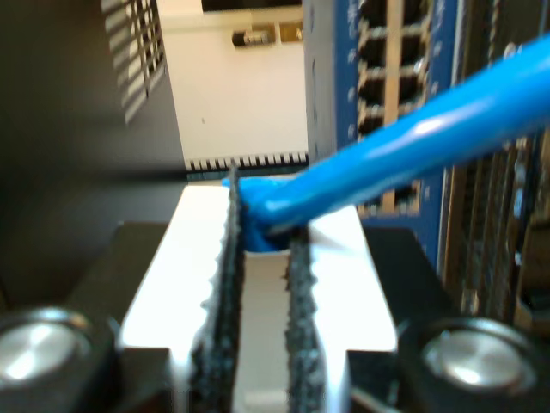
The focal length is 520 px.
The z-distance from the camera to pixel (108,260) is 8.4 cm.
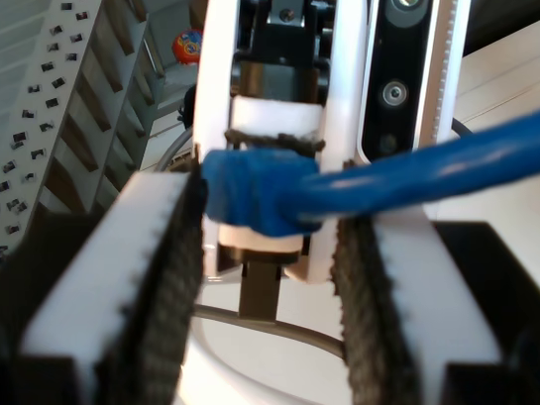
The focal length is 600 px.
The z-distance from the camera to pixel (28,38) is 348.4 cm.
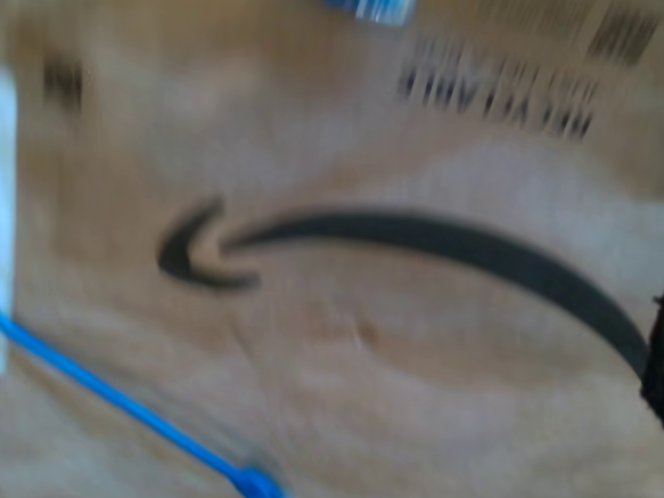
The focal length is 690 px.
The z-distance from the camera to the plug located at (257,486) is 38.1 cm.
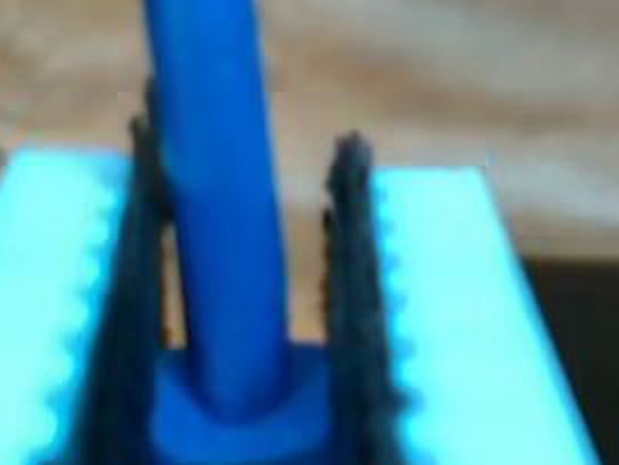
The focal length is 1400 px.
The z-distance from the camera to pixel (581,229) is 48.1 cm.
